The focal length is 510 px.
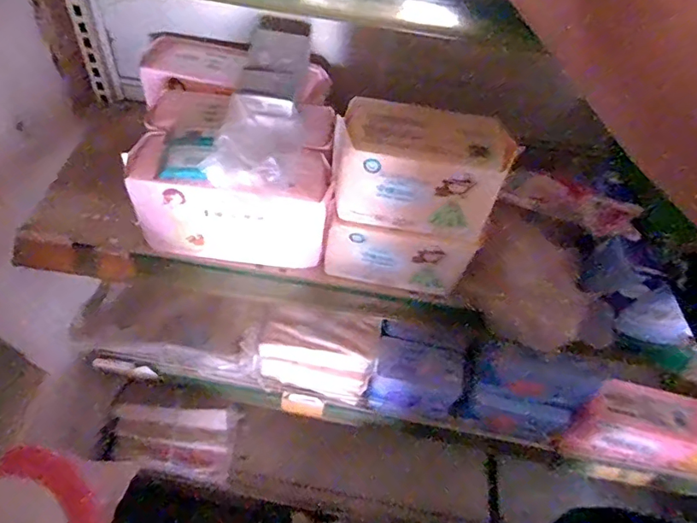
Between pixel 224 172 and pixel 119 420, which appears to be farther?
pixel 119 420

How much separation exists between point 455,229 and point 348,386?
0.464 meters

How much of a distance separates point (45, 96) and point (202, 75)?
27.9 cm

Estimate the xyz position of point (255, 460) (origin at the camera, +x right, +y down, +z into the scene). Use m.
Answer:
(-0.226, 0.483, 1.226)

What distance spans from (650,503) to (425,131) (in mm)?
913

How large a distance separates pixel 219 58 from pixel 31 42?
28.5 cm

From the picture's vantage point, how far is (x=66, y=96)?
796mm

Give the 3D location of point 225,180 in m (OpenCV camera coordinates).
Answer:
(-0.132, -0.086, 0.535)

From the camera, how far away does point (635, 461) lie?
0.989 meters

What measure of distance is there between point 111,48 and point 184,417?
0.835 m

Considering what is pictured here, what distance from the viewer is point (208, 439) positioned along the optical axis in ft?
3.957

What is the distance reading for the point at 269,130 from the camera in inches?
24.04

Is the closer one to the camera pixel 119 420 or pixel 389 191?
pixel 389 191

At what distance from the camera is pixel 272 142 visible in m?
0.615

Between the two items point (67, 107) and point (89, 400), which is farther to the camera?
point (89, 400)

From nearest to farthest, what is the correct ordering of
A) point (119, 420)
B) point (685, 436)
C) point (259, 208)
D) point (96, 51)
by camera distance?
point (259, 208), point (96, 51), point (685, 436), point (119, 420)

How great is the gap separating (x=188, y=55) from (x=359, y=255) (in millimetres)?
401

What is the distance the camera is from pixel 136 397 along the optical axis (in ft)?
3.851

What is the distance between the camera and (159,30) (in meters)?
0.784

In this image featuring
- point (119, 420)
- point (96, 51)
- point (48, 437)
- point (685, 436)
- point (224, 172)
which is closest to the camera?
point (224, 172)

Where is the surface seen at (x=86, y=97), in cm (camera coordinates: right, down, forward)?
(-43.2, -27.0, 81.3)

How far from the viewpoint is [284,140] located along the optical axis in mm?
616

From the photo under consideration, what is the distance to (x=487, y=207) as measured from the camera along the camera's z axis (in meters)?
0.548
